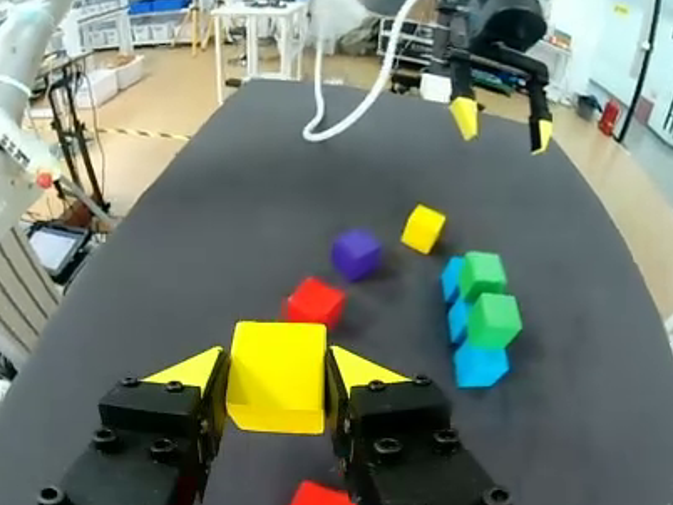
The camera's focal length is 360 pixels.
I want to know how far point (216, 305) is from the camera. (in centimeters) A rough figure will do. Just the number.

28

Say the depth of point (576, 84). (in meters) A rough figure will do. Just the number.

3.66

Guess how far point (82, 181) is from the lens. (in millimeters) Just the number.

1431

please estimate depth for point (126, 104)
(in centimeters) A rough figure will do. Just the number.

228

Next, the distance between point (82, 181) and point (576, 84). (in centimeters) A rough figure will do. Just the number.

553

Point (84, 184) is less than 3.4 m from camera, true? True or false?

true

